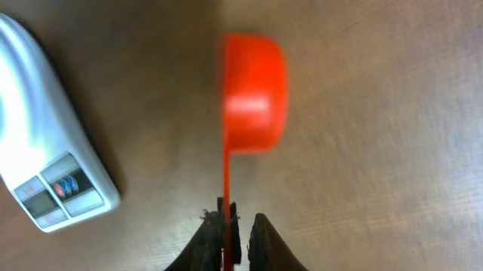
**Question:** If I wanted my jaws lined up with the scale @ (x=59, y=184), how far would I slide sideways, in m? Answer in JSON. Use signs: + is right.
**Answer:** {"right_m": -0.179}

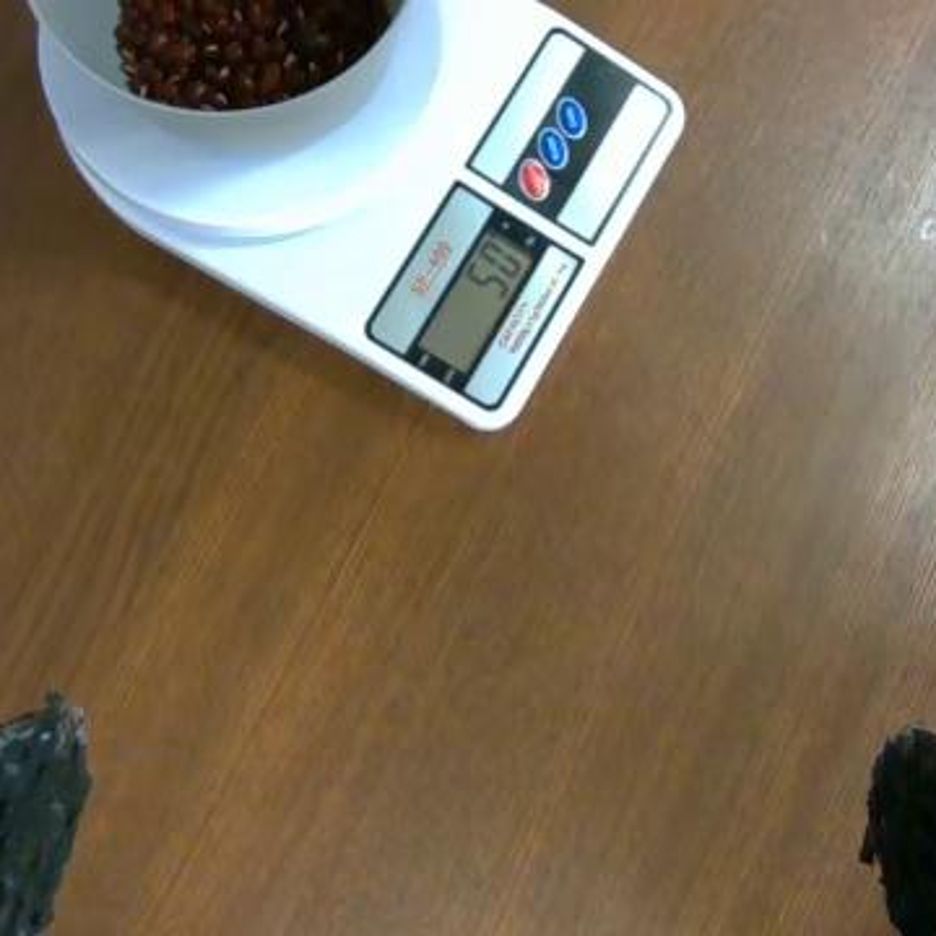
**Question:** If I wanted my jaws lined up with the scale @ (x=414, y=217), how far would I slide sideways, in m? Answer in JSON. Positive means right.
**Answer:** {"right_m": -0.028}

